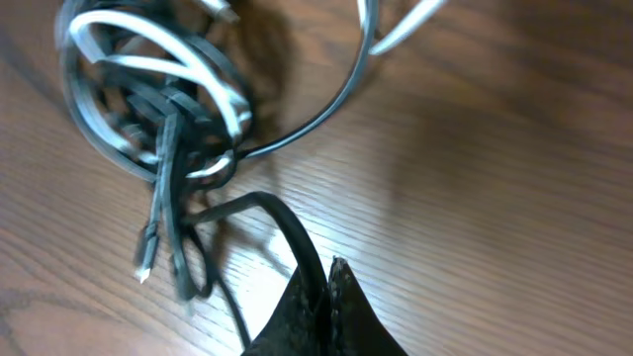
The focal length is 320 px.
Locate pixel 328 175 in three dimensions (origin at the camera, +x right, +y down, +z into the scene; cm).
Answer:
(0.8, -0.1, 16.4)

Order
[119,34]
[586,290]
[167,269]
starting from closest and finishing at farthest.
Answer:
1. [586,290]
2. [119,34]
3. [167,269]

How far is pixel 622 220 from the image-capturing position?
13.8cm

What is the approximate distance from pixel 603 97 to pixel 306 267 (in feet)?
0.487

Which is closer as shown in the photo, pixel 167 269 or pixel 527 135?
pixel 527 135

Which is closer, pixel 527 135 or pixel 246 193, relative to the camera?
pixel 527 135

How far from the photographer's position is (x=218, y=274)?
18.1cm

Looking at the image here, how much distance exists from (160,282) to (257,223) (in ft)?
0.238

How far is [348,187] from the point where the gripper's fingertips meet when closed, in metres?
0.076

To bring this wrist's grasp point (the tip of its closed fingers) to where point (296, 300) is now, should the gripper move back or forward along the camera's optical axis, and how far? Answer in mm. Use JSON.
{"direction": "back", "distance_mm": 24}

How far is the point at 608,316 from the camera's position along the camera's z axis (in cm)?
14.1

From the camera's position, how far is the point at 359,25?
6.18 inches

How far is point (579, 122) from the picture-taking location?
140 mm

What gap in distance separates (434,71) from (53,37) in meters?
0.224

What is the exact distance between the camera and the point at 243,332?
17.9cm

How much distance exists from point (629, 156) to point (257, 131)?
0.169 m

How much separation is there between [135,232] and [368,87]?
0.157m

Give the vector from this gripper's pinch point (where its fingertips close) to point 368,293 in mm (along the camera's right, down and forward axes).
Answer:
(28, 25, 69)

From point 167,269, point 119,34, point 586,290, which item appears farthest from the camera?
point 167,269

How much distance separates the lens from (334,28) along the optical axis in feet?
0.523

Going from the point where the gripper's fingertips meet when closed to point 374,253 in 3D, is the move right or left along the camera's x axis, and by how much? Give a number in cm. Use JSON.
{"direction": "right", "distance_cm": 3.1}

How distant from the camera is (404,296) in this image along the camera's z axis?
6.28 inches

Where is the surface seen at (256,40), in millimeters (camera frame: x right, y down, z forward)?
(-30, -72, 168)

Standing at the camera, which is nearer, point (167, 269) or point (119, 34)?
point (119, 34)

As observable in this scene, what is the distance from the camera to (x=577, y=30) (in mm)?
138

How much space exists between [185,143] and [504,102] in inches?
5.99

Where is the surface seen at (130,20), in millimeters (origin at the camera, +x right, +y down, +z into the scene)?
(-86, -73, 149)
